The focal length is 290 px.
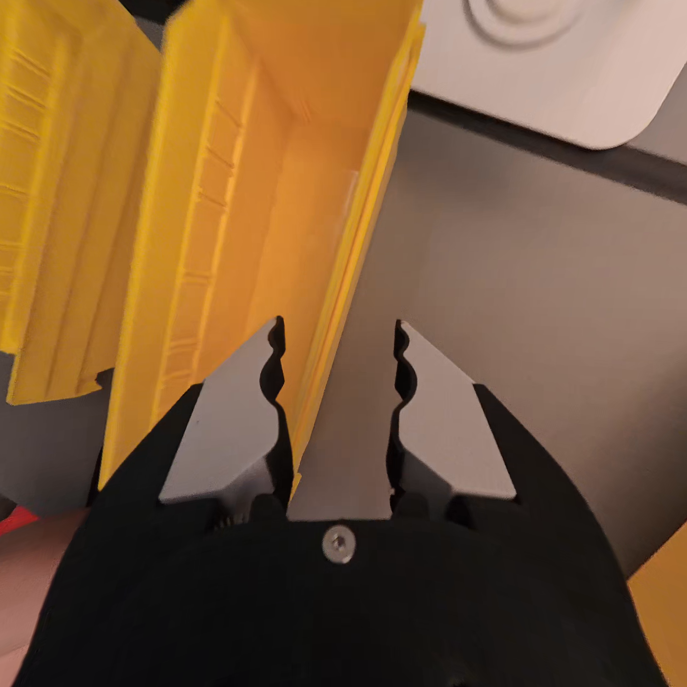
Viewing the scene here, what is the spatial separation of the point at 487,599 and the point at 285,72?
0.808ft

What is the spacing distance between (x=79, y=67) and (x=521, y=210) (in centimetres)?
29.8

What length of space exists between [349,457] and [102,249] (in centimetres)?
27.2

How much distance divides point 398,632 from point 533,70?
0.312 meters

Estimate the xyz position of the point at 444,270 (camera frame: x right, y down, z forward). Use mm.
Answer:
(83, -60, 237)

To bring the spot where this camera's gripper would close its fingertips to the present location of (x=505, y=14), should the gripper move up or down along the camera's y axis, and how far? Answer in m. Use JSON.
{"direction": "up", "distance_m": 0.213}

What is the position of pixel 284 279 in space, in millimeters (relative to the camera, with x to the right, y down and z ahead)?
(-52, -56, 252)

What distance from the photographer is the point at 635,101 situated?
195 mm

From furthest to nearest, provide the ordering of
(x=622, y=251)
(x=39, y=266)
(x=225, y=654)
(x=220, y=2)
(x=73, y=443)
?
1. (x=73, y=443)
2. (x=622, y=251)
3. (x=39, y=266)
4. (x=220, y=2)
5. (x=225, y=654)

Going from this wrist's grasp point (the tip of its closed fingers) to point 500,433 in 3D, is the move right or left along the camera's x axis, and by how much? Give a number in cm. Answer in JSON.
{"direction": "right", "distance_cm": 4.2}

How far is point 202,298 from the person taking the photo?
0.204 meters

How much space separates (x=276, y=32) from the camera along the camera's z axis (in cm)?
14.7

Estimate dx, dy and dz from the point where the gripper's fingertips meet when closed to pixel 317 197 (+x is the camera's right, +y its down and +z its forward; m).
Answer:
(-0.020, -0.105, 0.081)

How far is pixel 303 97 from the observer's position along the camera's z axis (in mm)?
191

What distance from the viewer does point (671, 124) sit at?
0.196 metres

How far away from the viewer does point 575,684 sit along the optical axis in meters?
0.037

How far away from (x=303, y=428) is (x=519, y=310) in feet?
0.621

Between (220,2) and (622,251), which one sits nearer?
(220,2)

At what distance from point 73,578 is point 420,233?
0.253 metres

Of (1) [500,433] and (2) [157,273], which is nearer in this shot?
(1) [500,433]

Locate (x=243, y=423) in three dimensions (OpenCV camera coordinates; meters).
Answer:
(-0.027, 0.022, 0.078)

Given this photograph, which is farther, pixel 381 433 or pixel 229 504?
pixel 381 433

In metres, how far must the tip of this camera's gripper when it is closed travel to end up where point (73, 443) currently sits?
0.393

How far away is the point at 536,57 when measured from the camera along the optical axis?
0.664ft

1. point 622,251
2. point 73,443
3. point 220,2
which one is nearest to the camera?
point 220,2

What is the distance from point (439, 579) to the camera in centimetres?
4.6

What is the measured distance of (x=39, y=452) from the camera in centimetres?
35.5
